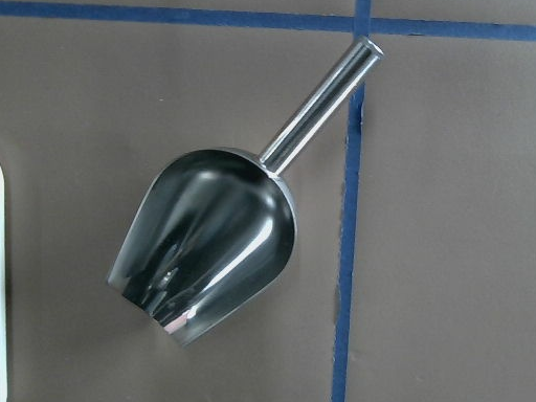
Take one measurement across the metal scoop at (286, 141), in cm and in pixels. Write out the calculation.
Actual size ≈ 23.4 cm
Edges: (146, 312), (369, 41)
Apparent size = sqrt((369 - 146)^2 + (312 - 41)^2) = 351 px
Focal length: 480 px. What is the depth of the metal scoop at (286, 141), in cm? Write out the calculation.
Distance = focal length * actual size / apparent size = 480 * 23.4 / 351 = 32.0 cm
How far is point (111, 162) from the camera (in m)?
0.339
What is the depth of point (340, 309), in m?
0.343
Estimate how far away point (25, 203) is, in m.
0.345
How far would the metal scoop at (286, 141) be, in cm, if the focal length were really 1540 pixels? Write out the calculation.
Distance = focal length * actual size / apparent size = 1540 * 23.4 / 351 = 102.7 cm
